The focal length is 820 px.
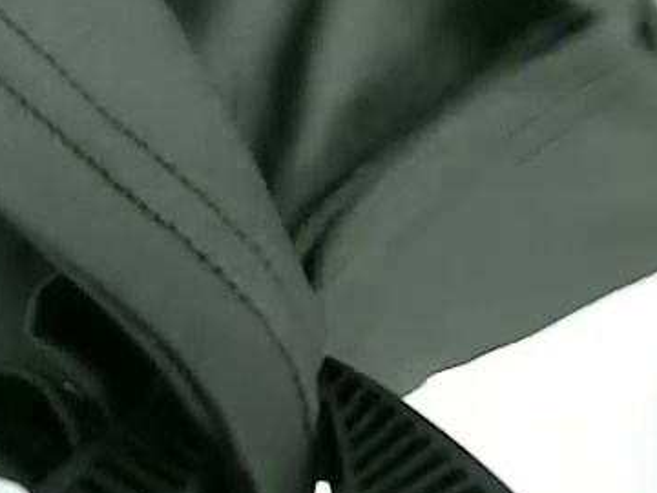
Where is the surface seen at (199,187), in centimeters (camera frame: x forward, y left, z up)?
(11.5, 1.8, 0.8)

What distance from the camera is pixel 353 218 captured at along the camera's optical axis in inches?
8.12

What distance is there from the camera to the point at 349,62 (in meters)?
0.199

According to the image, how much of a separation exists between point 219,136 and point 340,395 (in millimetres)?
41

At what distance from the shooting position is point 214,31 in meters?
0.195

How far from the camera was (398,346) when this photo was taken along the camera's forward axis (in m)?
0.224

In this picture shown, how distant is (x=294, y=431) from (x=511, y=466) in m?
0.145

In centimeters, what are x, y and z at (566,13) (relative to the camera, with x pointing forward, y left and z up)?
(19.6, -5.6, 5.5)

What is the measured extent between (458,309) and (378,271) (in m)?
0.025

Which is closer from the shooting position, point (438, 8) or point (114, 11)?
point (114, 11)

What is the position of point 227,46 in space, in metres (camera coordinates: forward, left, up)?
(0.196, 0.024, 0.047)

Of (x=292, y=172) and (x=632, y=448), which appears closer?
(x=292, y=172)

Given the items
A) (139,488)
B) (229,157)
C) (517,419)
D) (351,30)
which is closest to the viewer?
(139,488)

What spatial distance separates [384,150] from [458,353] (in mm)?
61

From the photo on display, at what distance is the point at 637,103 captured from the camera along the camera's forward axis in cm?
20.3

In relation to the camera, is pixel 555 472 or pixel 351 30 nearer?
pixel 351 30

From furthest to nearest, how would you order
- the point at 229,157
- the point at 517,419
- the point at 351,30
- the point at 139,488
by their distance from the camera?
the point at 517,419
the point at 351,30
the point at 229,157
the point at 139,488

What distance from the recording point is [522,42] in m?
0.199

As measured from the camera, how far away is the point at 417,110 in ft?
0.667

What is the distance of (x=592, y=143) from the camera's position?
206 millimetres

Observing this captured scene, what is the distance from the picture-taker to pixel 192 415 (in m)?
0.109

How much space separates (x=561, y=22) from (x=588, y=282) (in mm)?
68

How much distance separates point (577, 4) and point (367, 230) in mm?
73
